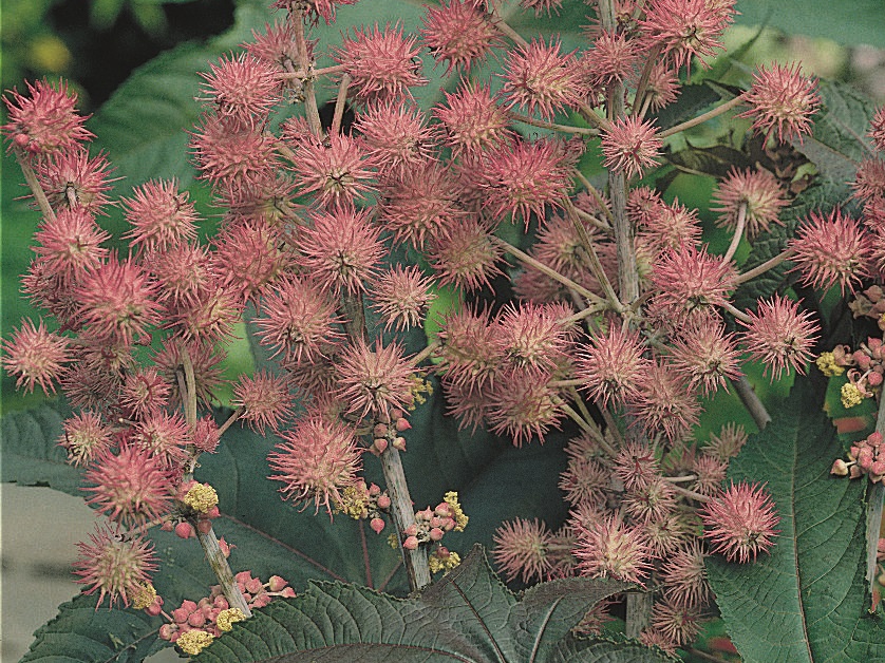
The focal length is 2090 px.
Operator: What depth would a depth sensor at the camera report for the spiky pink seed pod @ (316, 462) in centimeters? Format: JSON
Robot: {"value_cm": 65.9}
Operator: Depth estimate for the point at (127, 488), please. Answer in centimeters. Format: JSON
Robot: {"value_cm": 62.2}
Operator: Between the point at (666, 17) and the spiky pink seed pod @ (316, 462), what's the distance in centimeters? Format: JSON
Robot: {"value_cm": 18.0}
